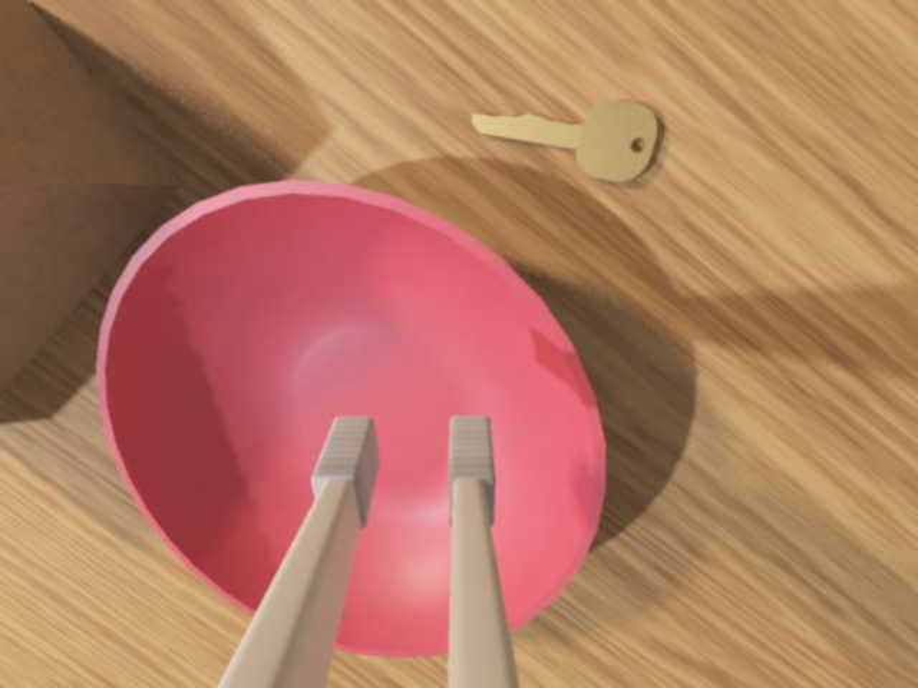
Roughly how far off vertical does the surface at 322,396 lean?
90 degrees
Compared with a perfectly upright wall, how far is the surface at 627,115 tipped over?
90 degrees
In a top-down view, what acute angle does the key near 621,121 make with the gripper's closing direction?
11 degrees
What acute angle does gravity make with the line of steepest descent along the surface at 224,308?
51 degrees
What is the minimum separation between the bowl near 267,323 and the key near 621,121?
37 millimetres
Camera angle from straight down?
22 degrees
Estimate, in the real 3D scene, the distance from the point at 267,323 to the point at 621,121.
133 millimetres
